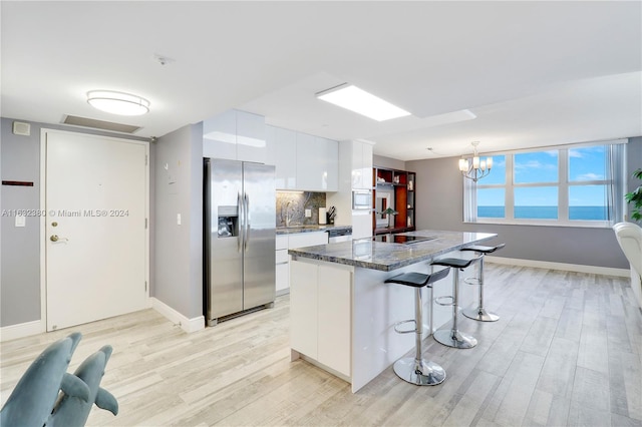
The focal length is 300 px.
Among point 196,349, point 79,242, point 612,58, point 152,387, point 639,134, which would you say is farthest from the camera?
point 639,134

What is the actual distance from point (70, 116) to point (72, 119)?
120mm

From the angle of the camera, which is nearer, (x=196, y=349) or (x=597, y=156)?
(x=196, y=349)

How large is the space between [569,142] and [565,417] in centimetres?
557

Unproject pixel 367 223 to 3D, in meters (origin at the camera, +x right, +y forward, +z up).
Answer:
(0.86, 5.54, -0.17)

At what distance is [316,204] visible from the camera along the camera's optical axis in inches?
213

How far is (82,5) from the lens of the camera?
53.6 inches

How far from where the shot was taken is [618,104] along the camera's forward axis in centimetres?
351

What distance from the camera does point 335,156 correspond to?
5.29 meters

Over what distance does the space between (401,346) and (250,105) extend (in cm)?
287

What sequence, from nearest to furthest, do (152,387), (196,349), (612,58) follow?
1. (612,58)
2. (152,387)
3. (196,349)

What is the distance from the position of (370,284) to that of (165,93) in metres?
2.18

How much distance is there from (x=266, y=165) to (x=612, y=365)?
150 inches

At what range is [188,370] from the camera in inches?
95.7

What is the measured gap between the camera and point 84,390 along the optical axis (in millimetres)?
909

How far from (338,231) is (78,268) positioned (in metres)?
3.37

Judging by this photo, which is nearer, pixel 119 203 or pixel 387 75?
pixel 387 75

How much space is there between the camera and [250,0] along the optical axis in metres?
1.32

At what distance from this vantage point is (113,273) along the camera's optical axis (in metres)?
3.61

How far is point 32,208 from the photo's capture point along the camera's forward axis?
3.10 metres

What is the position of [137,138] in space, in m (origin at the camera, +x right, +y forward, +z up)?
(-2.28, 3.75, 0.93)

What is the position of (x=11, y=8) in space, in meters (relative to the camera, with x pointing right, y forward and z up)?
(-1.41, 1.37, 0.93)

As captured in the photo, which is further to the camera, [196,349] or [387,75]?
[196,349]
